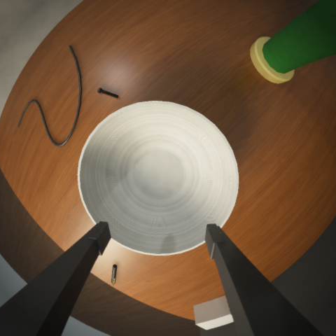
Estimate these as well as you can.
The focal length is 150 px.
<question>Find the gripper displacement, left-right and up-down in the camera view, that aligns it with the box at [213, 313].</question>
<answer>Right 12 centimetres / down 37 centimetres.</answer>
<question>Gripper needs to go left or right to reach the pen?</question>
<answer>Left.</answer>
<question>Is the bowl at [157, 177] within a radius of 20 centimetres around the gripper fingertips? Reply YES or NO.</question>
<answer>YES.</answer>
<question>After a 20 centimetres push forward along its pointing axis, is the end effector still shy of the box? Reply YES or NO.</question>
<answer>NO.</answer>
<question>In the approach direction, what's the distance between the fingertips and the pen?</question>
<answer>12 centimetres.</answer>
